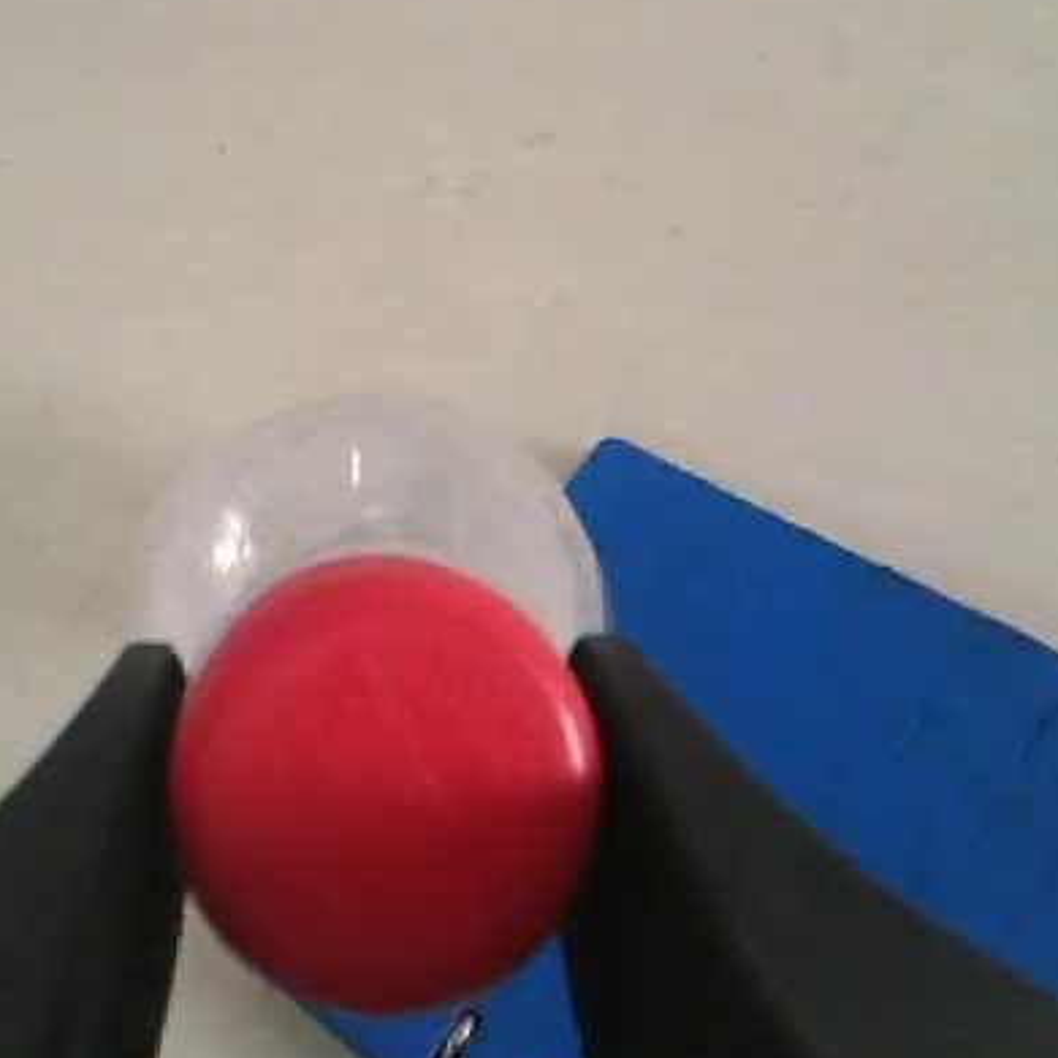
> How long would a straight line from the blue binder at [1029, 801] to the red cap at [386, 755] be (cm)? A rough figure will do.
23 cm
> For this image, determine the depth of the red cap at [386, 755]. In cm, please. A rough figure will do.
10 cm
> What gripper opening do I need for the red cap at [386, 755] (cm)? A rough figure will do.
3 cm
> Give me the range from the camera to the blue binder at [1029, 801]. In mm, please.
275 mm
